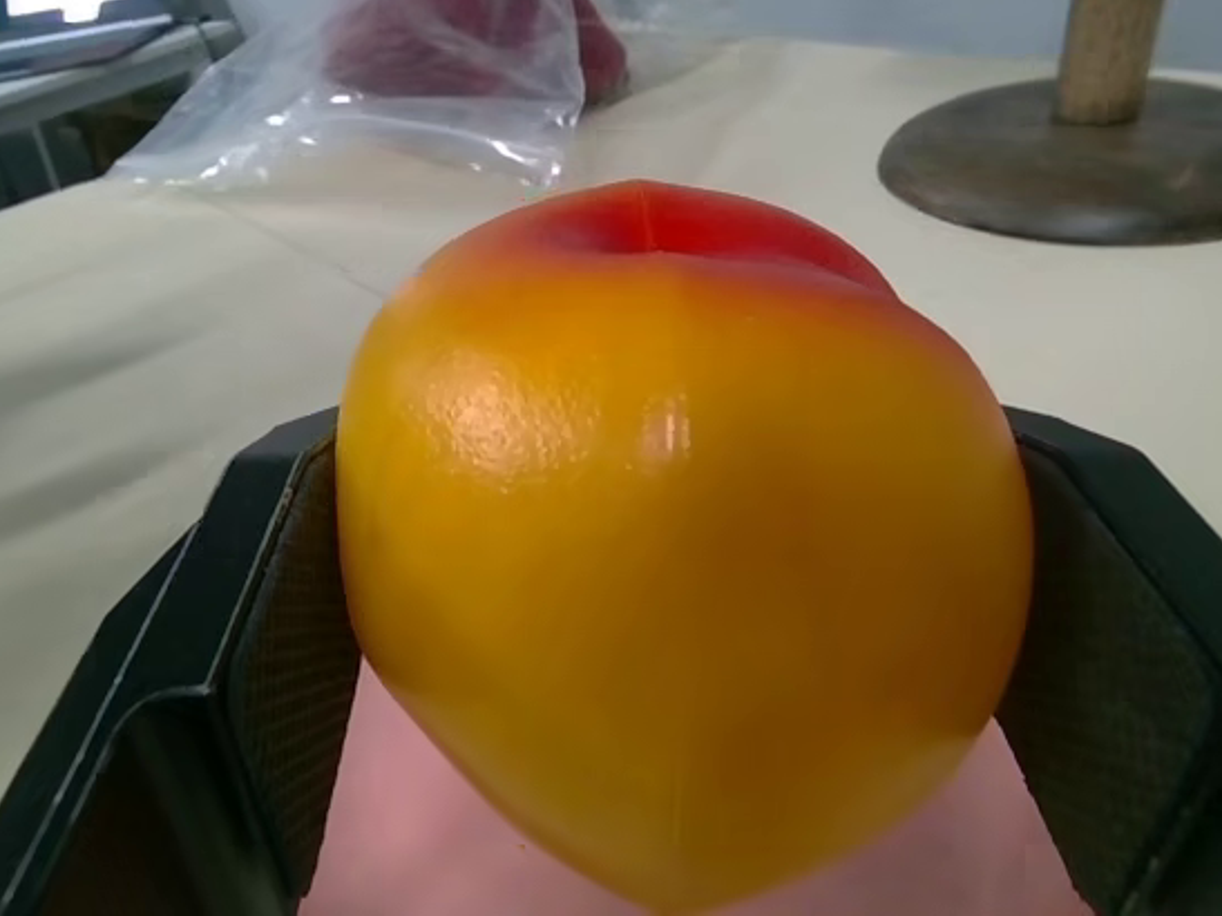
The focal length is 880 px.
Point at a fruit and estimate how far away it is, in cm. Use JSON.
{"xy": [680, 557], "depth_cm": 6.1}
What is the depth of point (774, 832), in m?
0.067
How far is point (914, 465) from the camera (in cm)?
6.5
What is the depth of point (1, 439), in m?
0.329
